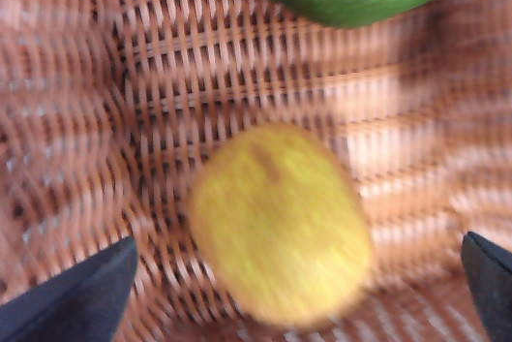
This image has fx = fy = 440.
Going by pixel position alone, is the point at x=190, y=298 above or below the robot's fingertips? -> below
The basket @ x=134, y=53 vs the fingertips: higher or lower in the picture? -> higher
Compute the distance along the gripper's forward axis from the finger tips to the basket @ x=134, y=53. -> roughly 0.070 m
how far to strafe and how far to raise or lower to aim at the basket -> 0.067 m left and 0.042 m up
